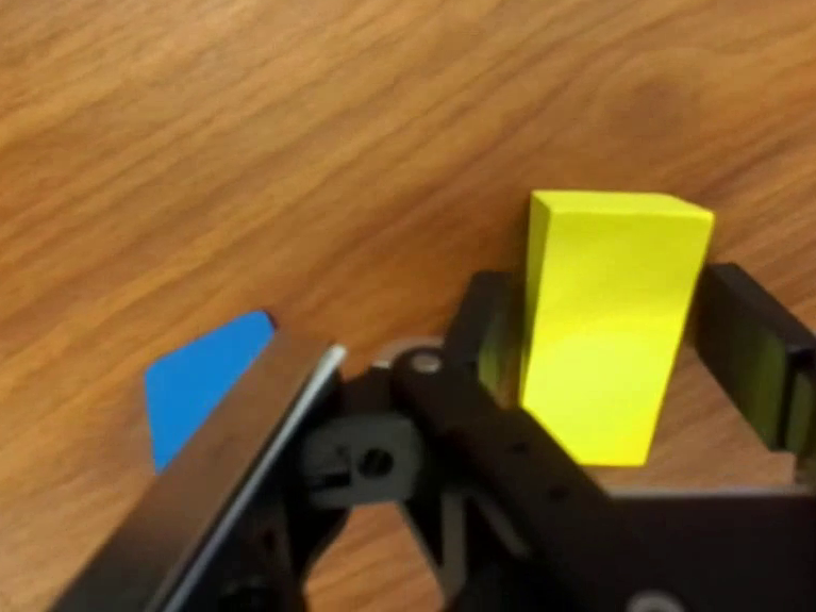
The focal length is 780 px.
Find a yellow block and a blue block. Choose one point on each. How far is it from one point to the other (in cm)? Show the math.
Yellow block: at (612, 336), depth ≈ 14.6 cm
Blue block: at (202, 378), depth ≈ 15.3 cm
Offset in the image plane ≈ 8.0 cm
Depth offset = 15.3 − 14.6 = 0.7 cm
Straight-line distance = √(offset in the image plane² + depth offset²) = √(8.0² + 0.7²) = 8.0 cm
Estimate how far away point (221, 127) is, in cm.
15.4
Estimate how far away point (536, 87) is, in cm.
15.8
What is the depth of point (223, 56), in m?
0.152
